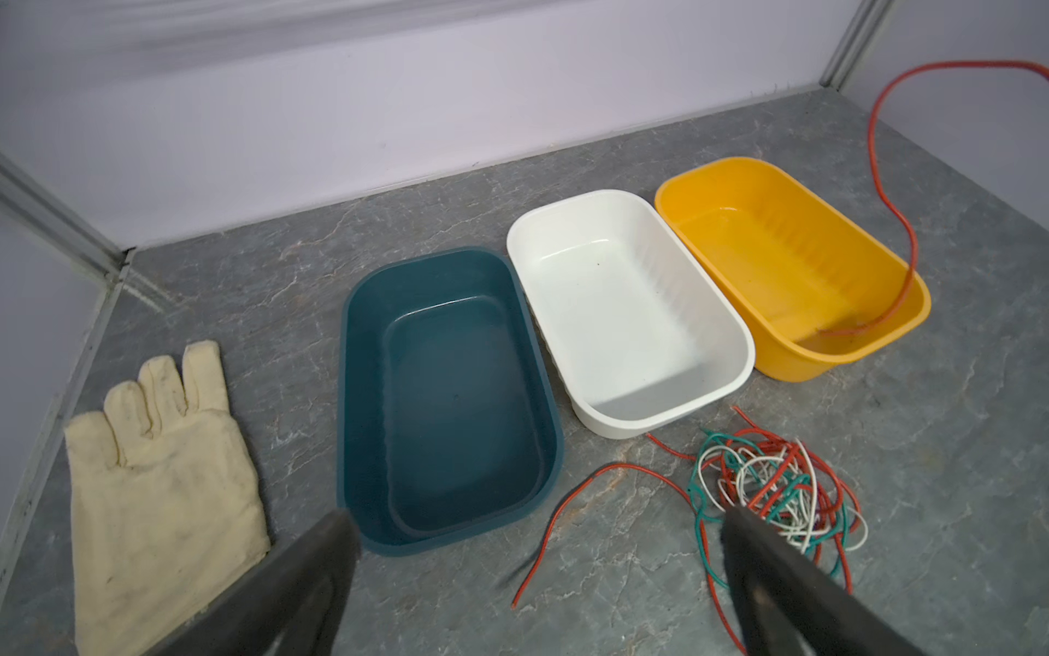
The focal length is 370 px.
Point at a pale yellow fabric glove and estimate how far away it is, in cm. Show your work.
Location: (169, 520)
Opposite edges: (161, 356), (174, 628)
Span in the image = √((174 - 161)² + (628 - 356)²) = 272 px
True span ≈ 24.0 cm
Depth = focal length · true span / span in the image = 370 · 24.0 / 272 = 32.6 cm
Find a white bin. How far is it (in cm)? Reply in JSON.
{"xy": [646, 335], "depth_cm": 38.5}
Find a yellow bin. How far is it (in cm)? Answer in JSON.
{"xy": [803, 271], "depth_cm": 41.8}
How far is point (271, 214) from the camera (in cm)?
52.3
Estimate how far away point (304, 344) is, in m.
0.402
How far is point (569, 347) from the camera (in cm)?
38.0
